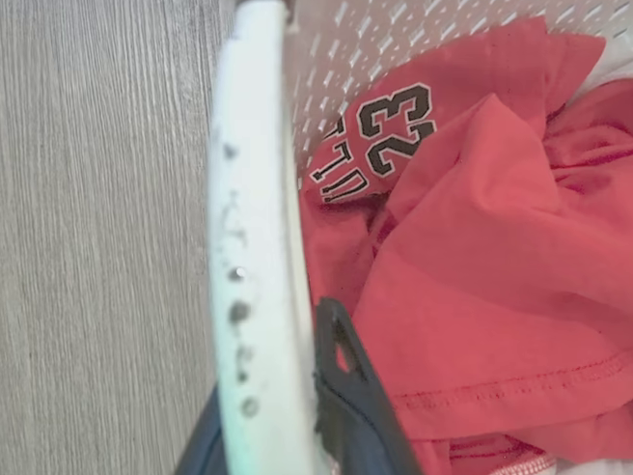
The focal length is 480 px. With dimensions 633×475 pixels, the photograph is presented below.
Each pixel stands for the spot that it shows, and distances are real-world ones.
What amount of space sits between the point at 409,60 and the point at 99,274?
0.248 m

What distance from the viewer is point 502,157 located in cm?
15.2

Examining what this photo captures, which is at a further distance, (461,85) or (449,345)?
(461,85)

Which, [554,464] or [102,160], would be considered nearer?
[554,464]

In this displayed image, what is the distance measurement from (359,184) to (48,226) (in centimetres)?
23.9

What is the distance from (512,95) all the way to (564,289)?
84mm

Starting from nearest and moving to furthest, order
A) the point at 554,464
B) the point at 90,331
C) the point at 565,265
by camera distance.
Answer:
the point at 565,265 → the point at 554,464 → the point at 90,331

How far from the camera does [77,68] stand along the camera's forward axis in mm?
343

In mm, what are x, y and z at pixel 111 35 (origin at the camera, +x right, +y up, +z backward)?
(-154, 152, -350)

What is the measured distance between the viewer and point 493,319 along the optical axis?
15.6cm

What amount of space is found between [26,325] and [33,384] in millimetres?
40

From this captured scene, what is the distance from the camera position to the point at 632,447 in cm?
17.1

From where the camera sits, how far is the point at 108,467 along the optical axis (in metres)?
0.309

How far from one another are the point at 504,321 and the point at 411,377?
3.7 centimetres

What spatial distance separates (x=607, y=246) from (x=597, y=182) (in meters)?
0.042

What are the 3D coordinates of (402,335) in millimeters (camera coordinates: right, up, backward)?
(28, -32, -153)

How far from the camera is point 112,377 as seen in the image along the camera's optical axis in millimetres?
315

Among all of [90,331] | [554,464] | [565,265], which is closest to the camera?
[565,265]

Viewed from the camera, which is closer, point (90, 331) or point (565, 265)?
point (565, 265)

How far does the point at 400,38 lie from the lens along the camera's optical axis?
18.3 cm

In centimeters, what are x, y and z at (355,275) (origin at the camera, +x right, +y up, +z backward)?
(1.5, -1.5, -18.2)

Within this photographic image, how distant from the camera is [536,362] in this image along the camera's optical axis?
0.156 meters

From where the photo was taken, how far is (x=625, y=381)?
158mm
